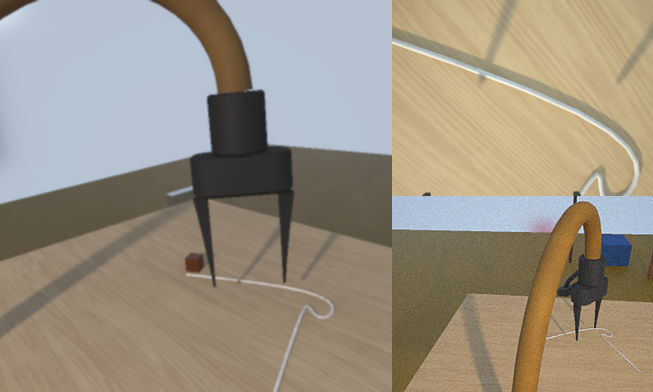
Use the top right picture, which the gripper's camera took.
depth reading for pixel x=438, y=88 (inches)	5.1
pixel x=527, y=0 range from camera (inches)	4.5
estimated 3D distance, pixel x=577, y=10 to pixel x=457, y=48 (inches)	3.1
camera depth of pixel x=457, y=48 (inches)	4.8
